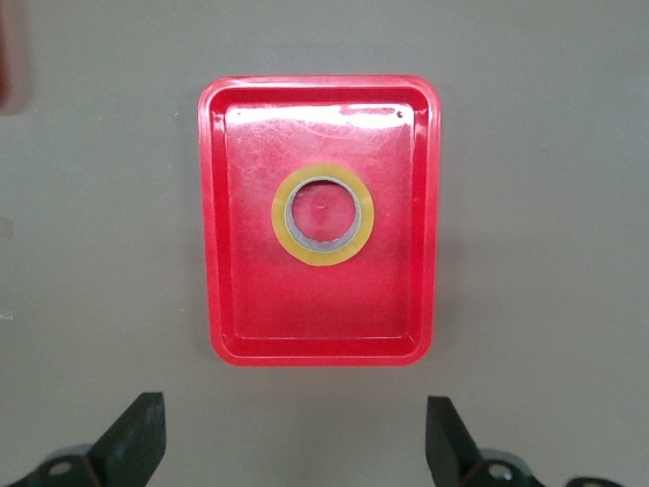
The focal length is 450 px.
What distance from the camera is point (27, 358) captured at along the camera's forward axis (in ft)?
1.872

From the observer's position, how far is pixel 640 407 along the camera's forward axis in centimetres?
56.6

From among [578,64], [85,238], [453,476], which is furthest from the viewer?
[85,238]

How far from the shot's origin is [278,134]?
1.691 feet

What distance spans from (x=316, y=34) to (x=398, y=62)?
9.7 cm

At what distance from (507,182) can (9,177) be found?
590 mm

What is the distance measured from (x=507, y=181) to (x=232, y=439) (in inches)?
18.71

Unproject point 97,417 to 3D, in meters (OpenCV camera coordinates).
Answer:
(-0.298, 0.228, 0.583)

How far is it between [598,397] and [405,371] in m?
0.253

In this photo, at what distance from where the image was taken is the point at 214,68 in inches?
19.85

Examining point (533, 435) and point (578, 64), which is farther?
point (533, 435)

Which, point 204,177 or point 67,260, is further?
point 67,260

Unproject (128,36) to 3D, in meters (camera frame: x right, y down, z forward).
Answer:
(-0.220, -0.232, 0.500)

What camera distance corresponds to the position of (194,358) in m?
0.566

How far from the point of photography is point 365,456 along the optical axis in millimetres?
586

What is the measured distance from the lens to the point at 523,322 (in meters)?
0.549

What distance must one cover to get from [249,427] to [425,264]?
31.2cm

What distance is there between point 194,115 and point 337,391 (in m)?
0.379

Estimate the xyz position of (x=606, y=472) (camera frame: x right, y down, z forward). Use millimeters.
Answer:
(376, 305, 583)

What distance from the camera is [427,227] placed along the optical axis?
1.649 ft

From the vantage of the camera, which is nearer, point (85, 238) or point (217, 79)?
point (217, 79)

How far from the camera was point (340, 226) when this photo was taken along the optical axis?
0.533 m

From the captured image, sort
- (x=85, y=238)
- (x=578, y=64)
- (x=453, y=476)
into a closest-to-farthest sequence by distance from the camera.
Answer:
(x=453, y=476), (x=578, y=64), (x=85, y=238)
